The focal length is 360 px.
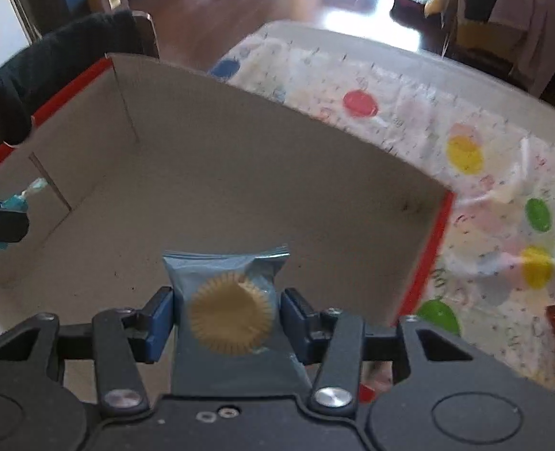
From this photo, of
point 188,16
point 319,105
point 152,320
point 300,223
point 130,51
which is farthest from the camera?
point 188,16

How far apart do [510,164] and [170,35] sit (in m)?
2.027

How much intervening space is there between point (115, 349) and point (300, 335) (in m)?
0.059

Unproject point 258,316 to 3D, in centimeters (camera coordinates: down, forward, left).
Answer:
(3.4, 12.9, 0.6)

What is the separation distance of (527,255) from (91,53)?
62.5cm

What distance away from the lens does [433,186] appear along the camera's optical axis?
189 mm

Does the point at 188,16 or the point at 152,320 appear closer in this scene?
the point at 152,320

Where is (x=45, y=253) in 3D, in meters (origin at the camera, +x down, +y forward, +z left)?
(0.027, 0.269, 0.205)

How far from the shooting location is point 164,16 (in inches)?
77.89

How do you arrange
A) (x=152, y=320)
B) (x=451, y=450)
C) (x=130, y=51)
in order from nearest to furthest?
(x=451, y=450), (x=152, y=320), (x=130, y=51)

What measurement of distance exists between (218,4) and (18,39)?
4.405 feet

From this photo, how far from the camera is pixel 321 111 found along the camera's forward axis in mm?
366

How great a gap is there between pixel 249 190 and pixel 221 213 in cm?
3.0

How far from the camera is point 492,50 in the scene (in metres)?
1.432

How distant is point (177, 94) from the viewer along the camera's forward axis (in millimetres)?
253

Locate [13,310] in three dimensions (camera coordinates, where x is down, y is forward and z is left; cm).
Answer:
(7.2, 22.4, 21.0)

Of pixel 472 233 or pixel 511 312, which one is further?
pixel 472 233

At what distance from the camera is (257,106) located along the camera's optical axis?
0.730ft

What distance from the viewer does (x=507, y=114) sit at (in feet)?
1.266

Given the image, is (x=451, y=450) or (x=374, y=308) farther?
(x=374, y=308)

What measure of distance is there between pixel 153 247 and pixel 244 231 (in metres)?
0.075

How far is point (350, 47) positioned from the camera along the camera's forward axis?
440 millimetres

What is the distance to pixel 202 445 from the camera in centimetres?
4.7
